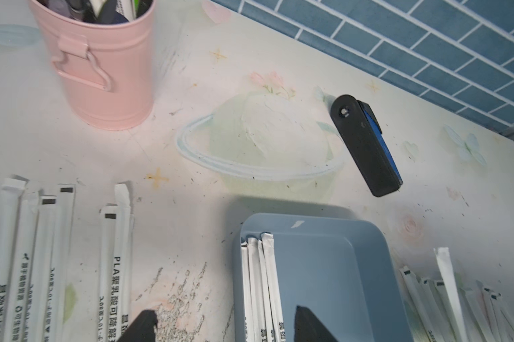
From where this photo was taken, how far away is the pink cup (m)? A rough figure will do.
0.17 m

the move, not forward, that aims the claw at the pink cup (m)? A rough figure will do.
0.09 m left, 0.09 m up

